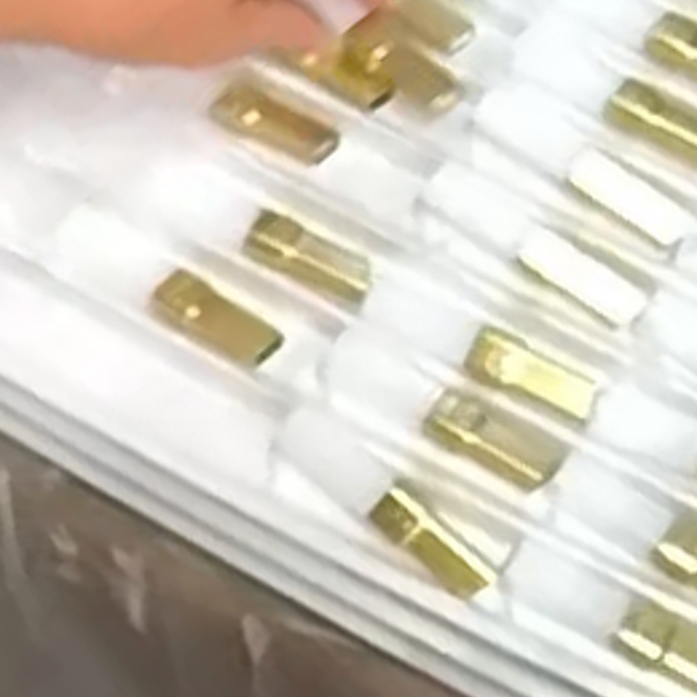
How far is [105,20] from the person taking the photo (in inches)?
18.38

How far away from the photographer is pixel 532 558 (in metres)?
0.502

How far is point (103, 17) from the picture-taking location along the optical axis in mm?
466

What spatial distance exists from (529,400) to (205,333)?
0.327ft

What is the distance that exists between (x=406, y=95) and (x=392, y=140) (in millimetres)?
17

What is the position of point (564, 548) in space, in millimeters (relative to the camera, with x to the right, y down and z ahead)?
(63, 58, 503)

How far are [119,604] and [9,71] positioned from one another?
0.177 m

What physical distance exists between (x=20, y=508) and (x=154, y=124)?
13.4 centimetres

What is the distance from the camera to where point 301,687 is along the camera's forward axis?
1.840 feet

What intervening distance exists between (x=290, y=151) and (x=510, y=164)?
2.73 inches

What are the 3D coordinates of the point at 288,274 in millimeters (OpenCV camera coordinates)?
(-18, -23, 524)

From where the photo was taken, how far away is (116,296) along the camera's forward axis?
1.728ft

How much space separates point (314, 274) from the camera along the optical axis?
0.523 metres

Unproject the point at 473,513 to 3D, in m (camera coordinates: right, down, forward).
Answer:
(0.036, 0.048, 0.507)

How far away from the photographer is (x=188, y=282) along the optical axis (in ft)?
1.719

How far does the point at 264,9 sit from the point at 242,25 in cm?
1.1

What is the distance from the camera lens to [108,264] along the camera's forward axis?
0.532 meters

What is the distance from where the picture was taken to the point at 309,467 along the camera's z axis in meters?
0.505
